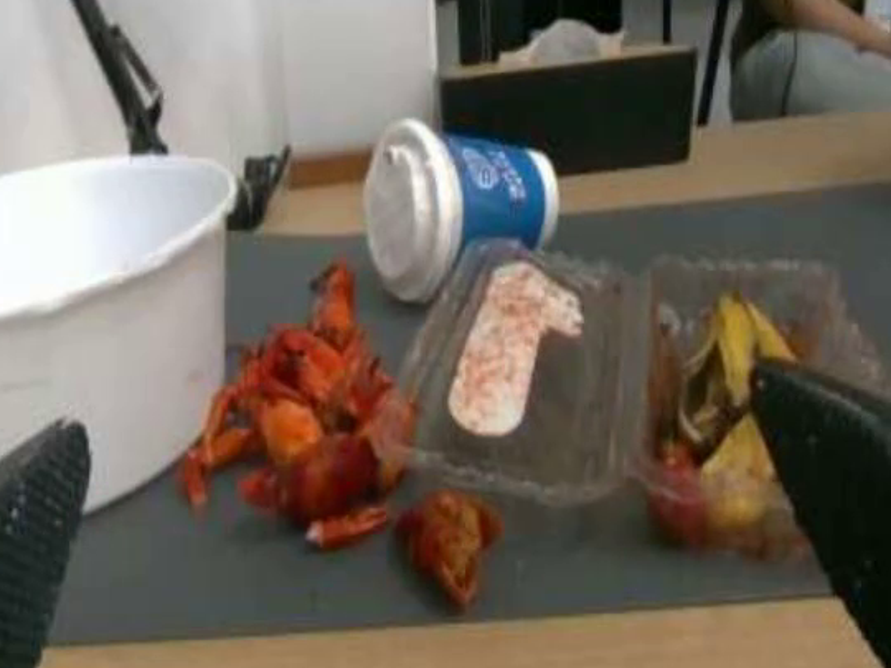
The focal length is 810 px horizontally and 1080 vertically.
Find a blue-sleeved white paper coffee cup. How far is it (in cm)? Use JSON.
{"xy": [443, 193], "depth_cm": 48.6}
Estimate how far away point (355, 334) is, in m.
0.438
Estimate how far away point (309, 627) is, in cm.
30.1
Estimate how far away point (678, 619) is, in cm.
28.2
